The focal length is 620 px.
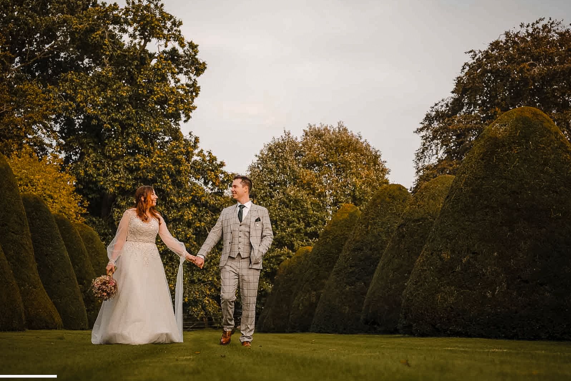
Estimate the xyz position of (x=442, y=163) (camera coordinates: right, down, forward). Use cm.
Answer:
(836, -143, 3314)

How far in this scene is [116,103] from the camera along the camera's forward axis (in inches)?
1224

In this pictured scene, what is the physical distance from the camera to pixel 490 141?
1410cm

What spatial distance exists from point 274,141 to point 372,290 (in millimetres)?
32673

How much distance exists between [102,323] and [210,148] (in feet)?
79.4

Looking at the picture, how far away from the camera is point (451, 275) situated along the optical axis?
43.5 ft

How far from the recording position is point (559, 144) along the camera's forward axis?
13724mm

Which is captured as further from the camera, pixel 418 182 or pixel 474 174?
pixel 418 182

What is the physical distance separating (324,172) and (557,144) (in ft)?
110

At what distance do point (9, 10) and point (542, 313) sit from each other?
29.9 meters

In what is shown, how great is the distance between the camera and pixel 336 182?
46369 mm

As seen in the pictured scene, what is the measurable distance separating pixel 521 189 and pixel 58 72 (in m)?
29.9

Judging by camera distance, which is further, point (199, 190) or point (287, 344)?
point (199, 190)

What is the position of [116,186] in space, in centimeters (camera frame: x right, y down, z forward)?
(-831, -20, 3064)

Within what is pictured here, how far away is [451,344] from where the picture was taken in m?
10.4

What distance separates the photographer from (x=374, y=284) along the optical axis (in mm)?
17544

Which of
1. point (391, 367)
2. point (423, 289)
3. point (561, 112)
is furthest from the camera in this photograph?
point (561, 112)

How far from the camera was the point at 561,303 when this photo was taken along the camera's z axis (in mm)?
12096

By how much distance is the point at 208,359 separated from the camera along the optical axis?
668 centimetres

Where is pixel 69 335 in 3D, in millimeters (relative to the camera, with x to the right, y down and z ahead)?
(-4313, 2884, 12562)

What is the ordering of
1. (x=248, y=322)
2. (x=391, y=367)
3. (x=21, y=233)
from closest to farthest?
(x=391, y=367)
(x=248, y=322)
(x=21, y=233)

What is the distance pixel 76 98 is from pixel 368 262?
17.7 meters

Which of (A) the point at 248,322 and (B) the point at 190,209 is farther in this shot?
(B) the point at 190,209
